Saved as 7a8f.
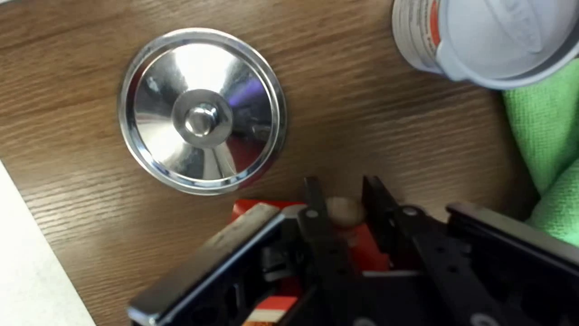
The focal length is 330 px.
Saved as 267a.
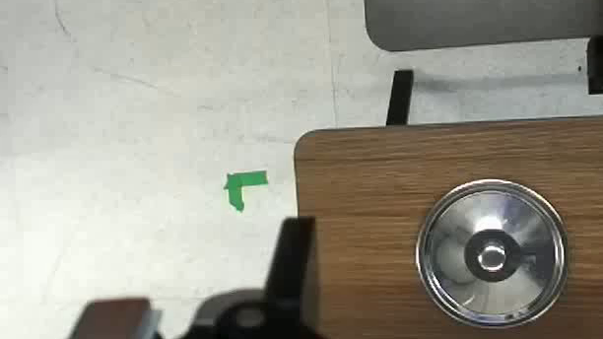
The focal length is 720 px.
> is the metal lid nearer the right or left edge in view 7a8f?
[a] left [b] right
[a]
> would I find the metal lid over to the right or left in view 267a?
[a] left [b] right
[b]
